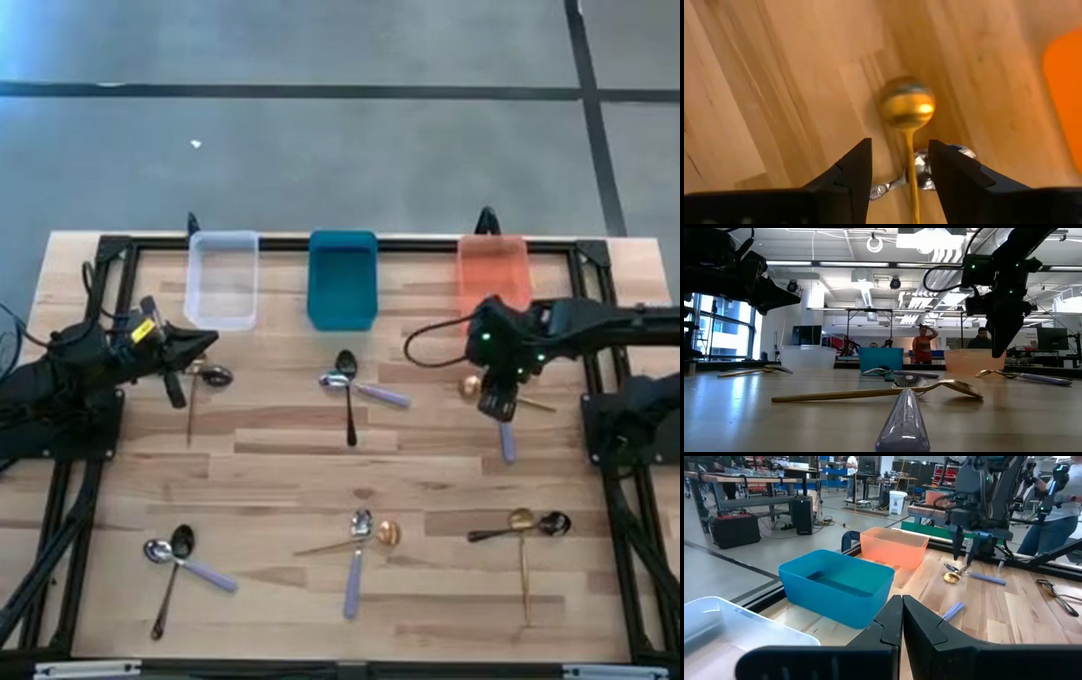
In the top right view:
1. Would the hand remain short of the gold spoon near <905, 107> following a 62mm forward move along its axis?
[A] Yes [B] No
B
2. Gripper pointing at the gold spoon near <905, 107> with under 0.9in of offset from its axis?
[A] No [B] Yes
B
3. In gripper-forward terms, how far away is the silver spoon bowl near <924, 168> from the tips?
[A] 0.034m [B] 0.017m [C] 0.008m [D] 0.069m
A
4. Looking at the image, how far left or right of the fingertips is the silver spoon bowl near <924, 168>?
Right 0.018m
